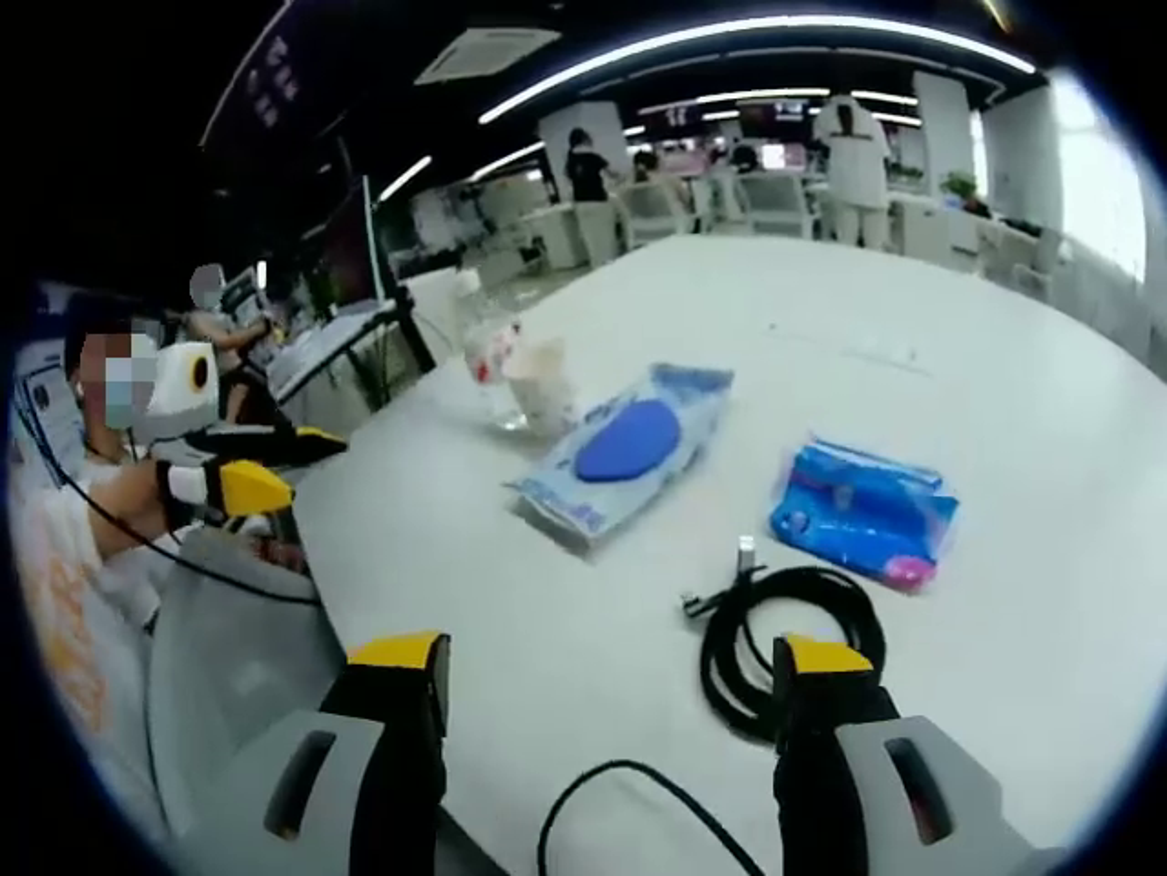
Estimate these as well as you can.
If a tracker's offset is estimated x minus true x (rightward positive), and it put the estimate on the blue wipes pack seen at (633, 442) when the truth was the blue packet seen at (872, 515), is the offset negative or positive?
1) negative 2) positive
1
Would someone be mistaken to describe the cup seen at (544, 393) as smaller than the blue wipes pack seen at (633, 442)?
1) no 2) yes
1
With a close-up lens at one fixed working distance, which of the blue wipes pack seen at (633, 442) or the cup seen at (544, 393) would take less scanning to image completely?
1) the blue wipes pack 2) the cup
2
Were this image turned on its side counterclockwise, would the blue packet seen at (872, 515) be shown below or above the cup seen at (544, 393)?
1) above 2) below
1
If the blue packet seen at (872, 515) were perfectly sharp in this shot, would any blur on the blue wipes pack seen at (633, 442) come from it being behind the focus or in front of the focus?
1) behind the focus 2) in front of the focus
1
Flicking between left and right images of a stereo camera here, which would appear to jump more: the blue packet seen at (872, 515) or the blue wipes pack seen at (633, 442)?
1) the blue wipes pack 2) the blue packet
2
